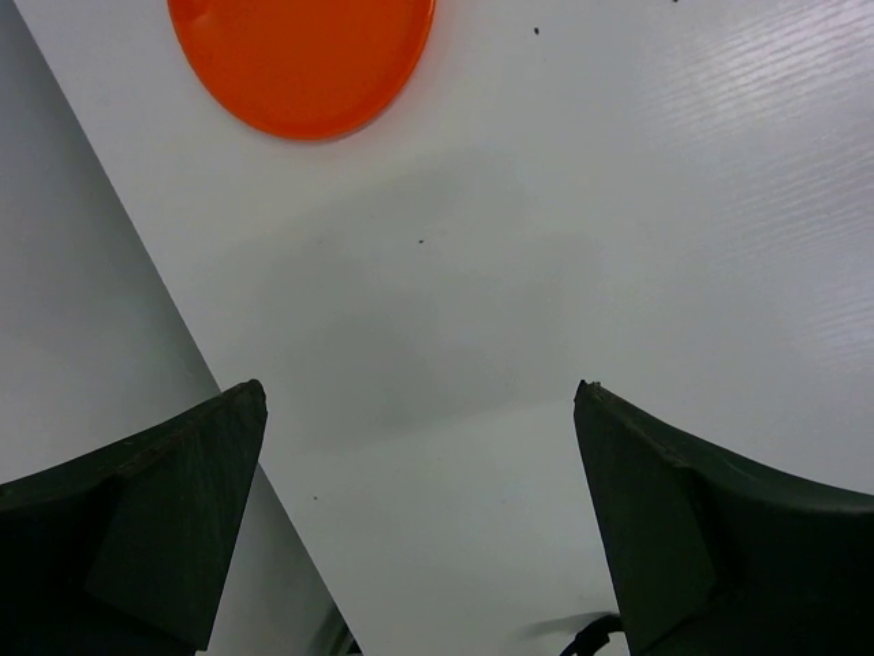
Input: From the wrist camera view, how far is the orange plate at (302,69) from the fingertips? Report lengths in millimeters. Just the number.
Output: 221
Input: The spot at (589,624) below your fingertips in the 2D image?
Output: yes
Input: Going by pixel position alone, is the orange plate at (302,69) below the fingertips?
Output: no
